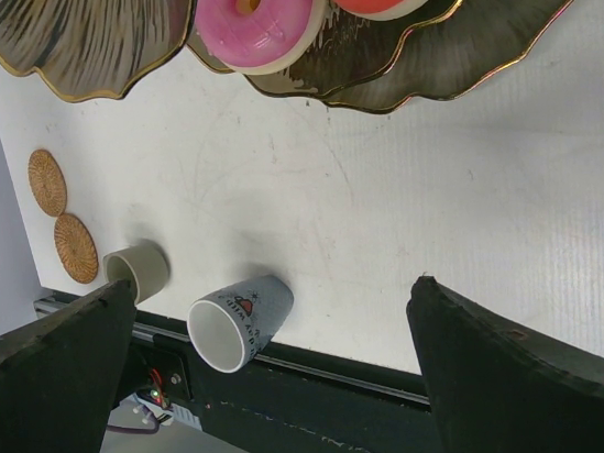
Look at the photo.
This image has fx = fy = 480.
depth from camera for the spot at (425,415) Relative to the camera, the spot at (425,415) sits at a depth of 0.415 m.
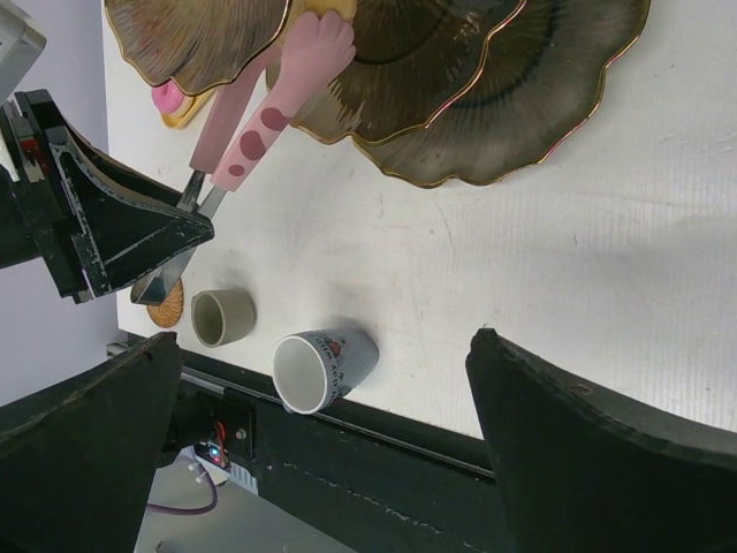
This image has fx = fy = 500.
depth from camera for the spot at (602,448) Relative to the camera, the spot at (602,448) sits at a depth of 0.080 m.
